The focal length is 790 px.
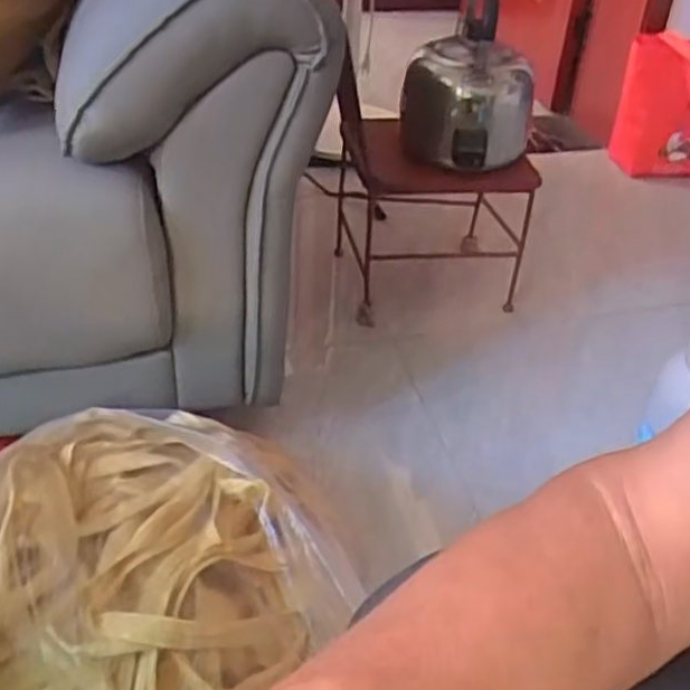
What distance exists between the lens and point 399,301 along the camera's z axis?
142.4 cm

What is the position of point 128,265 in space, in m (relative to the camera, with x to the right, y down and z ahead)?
(-0.226, -0.083, 0.832)

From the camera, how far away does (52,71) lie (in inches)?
37.76

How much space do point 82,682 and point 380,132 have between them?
1173 mm

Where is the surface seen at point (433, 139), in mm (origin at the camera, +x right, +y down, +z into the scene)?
(152, -354, 1353)

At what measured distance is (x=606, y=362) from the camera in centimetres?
137.3

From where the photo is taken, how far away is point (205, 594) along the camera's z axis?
730mm

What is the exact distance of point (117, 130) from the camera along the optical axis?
0.775 metres

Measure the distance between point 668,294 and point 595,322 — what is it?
24.0 centimetres

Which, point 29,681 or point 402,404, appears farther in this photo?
point 402,404

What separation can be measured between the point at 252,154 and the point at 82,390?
1.158ft

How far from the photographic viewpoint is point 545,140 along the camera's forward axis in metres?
2.309

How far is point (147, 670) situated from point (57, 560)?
13.4 cm

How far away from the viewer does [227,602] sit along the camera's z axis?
2.433ft

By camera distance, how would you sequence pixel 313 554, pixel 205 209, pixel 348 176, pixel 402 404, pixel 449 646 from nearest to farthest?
pixel 449 646
pixel 313 554
pixel 205 209
pixel 402 404
pixel 348 176

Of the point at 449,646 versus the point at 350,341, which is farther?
the point at 350,341

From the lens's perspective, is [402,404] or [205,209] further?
[402,404]

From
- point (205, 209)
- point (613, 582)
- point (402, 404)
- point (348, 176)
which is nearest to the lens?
point (613, 582)

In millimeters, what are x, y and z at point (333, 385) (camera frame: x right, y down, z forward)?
(-20, 72, 1414)

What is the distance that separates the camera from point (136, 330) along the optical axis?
909 millimetres

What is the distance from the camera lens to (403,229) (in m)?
1.617

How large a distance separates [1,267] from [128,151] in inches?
6.74

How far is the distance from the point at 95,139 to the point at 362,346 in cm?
73.7
